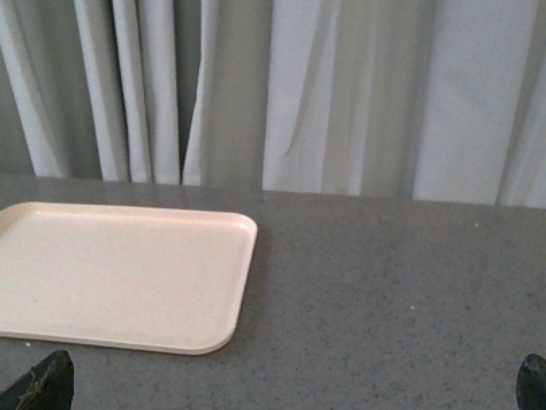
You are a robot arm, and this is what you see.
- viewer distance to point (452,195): 0.674 metres.
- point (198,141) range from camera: 0.685 metres.
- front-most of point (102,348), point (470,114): Point (102,348).
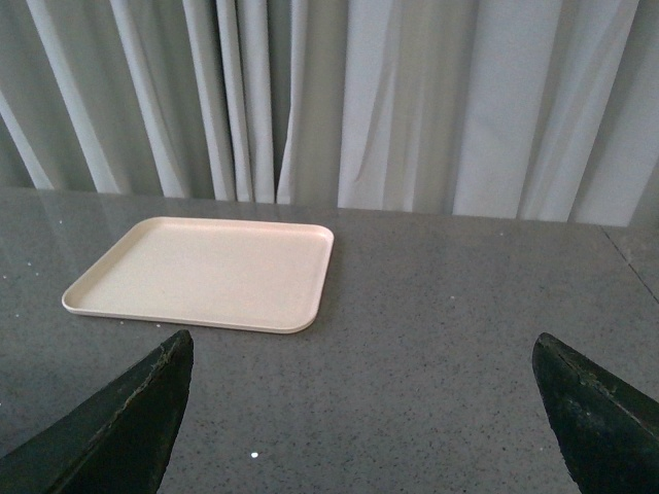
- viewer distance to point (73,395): 0.382 metres.
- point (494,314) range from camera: 0.473 metres.
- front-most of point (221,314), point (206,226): Point (221,314).
